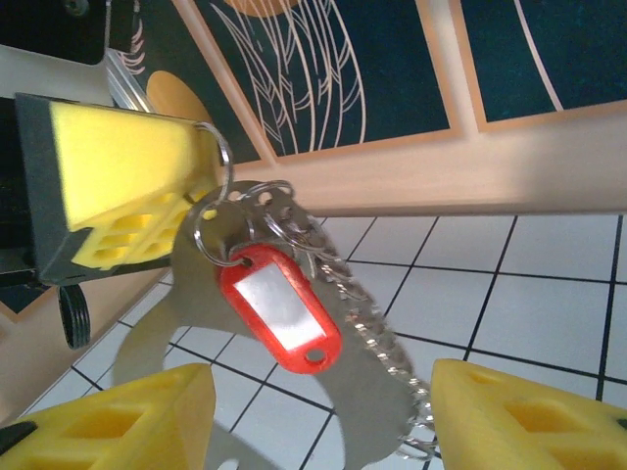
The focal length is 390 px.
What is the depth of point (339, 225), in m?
0.63
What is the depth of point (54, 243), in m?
0.11
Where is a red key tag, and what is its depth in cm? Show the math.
Location: (266, 289)
Opposite edges: (238, 252), (328, 365)
Size in pixels = sqrt((328 - 238)^2 + (365 - 252)^2) = 144 px
Real size ≈ 4.4 cm
Distance from the camera = focal length * real size / size in pixels = 390 * 4.4 / 144 = 11.9 cm
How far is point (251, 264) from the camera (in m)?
0.11
